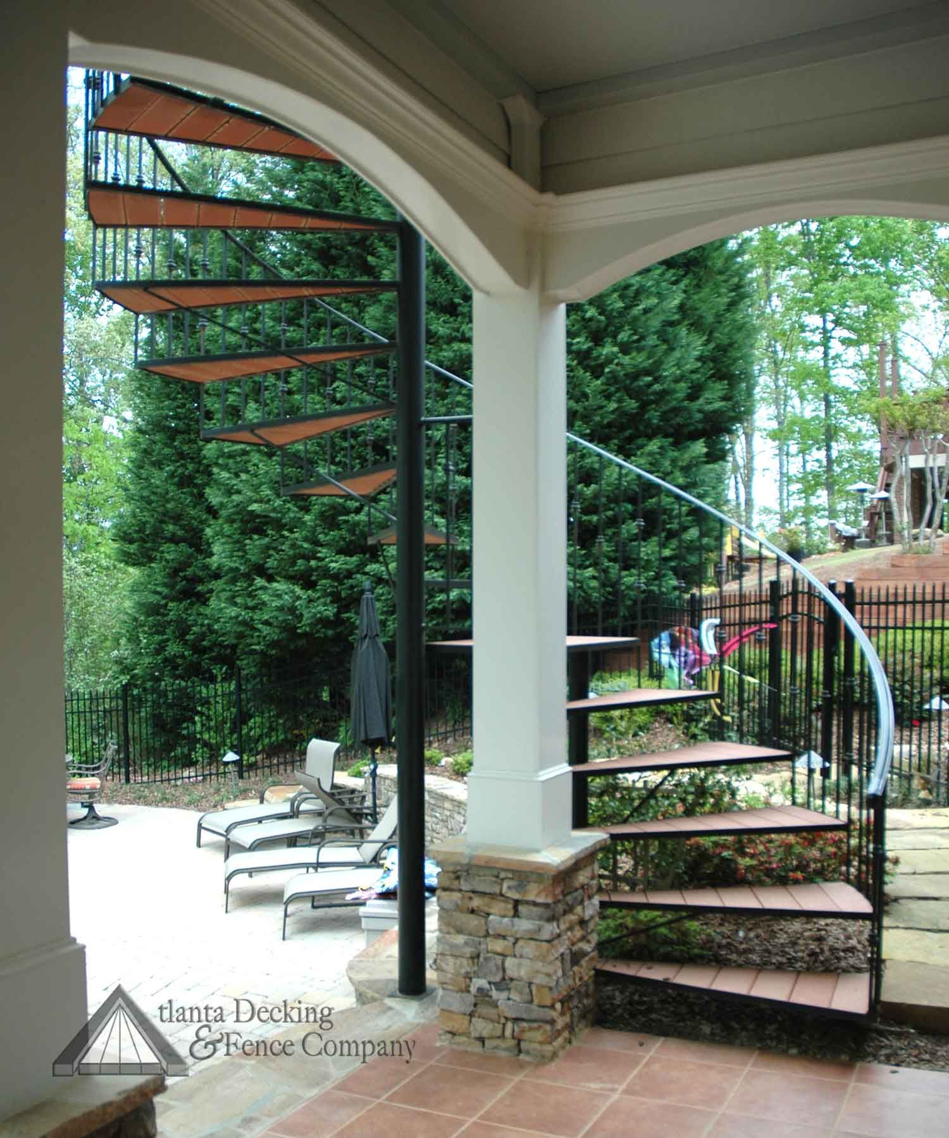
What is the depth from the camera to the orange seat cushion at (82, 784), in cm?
944.5
